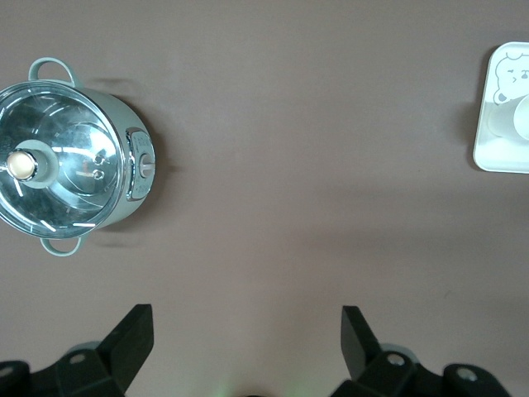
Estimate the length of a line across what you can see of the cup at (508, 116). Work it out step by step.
Actual span: about 5.8 cm
Edges: (508, 102), (508, 138)
Span in pixels = 138 - 102 = 36 px
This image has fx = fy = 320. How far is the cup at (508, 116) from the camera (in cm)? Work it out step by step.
Depth = focal length * actual span / span in pixels = 320 * 5.8 / 36 = 51.6 cm
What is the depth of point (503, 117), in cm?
52.5
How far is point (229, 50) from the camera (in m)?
0.574
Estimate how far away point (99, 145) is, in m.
0.536
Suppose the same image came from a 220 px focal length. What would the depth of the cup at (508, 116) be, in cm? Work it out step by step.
Depth = focal length * actual span / span in pixels = 220 * 5.8 / 36 = 35.4 cm
